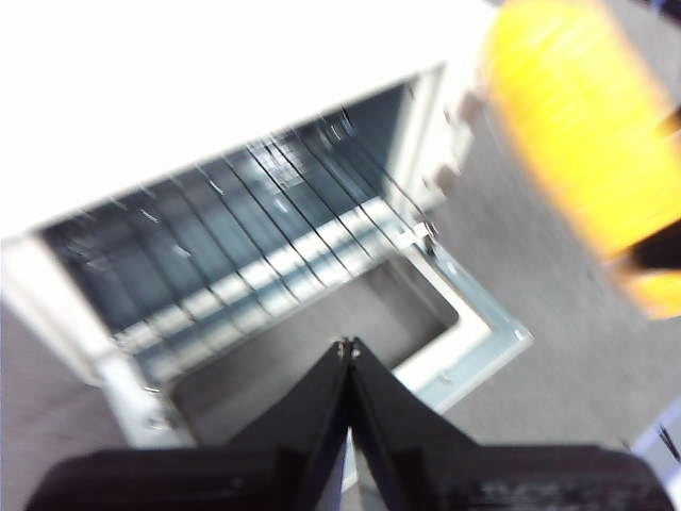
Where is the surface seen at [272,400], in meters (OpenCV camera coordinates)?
(-0.061, 0.117, 0.391)

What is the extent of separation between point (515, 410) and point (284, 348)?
0.657 ft

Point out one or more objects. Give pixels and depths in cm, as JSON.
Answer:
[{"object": "open door", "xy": [447, 352], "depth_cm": 39.9}, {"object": "corn", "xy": [580, 128], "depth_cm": 17.9}]

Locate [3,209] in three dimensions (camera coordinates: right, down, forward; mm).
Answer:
(-159, -22, 223)

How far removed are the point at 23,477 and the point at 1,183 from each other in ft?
0.76

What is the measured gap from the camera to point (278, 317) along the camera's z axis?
432 mm

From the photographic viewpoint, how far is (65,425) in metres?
0.37

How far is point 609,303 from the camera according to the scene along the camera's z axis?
470 mm

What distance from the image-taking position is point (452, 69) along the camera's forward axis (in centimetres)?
33.7

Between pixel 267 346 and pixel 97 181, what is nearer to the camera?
pixel 97 181

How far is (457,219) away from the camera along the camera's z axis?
51.7cm

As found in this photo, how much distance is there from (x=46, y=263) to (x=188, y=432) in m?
0.18

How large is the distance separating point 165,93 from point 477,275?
326mm

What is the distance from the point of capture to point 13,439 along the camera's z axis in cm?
35.8

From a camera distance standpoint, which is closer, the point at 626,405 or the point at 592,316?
the point at 626,405

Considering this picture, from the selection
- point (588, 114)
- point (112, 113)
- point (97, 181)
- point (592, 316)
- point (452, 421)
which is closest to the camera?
point (588, 114)

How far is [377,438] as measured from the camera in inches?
3.27

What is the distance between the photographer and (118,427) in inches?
14.52
